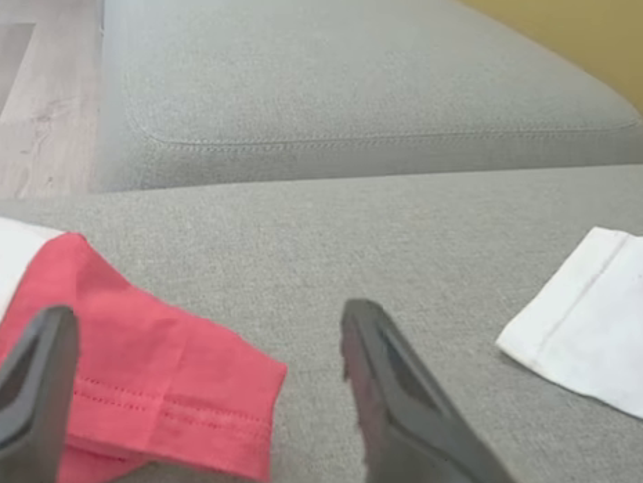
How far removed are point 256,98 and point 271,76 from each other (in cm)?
4.9

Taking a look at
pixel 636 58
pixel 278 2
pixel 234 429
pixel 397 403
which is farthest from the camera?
pixel 278 2

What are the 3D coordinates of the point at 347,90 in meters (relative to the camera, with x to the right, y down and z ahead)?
(0.024, -0.148, 0.683)

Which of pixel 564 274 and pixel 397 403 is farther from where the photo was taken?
pixel 564 274

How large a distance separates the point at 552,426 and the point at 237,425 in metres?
0.131

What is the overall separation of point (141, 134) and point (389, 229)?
316mm

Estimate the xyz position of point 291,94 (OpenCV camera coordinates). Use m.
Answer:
(-0.031, -0.143, 0.668)

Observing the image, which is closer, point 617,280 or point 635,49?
point 617,280

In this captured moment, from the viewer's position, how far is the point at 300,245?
14.92 inches

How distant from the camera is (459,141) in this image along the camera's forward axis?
0.672 meters

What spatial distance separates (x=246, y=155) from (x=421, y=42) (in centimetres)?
30.2

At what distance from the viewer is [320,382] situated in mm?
283

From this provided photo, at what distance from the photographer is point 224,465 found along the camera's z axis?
0.684 ft

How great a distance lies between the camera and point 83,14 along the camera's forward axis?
2.321m

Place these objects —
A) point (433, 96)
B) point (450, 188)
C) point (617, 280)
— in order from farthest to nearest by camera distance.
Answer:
point (433, 96) > point (450, 188) > point (617, 280)

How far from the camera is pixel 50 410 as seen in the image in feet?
0.264

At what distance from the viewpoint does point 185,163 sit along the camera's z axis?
23.88 inches

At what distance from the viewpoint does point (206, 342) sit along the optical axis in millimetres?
229

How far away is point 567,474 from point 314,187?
0.258 meters

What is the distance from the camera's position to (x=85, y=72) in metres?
1.783

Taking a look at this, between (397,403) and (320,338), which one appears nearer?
(397,403)

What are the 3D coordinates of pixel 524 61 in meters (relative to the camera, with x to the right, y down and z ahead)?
(0.222, -0.200, 0.805)

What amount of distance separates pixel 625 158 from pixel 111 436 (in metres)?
0.659
